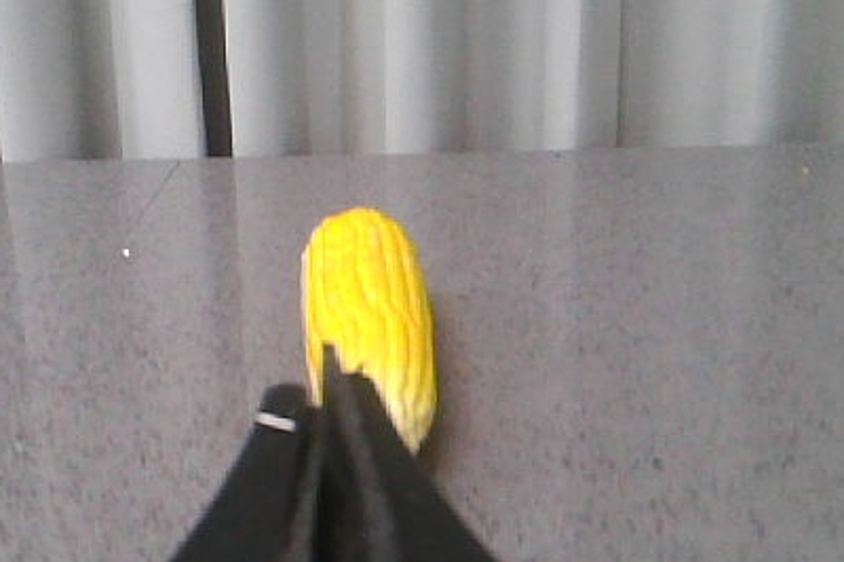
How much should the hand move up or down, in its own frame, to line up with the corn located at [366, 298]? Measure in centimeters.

Move the gripper 10.6 cm down.

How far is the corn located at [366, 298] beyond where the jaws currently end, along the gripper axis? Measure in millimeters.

243 mm in the pointing direction.

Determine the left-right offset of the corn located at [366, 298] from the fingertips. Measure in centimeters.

1.7 cm to the right, more or less.

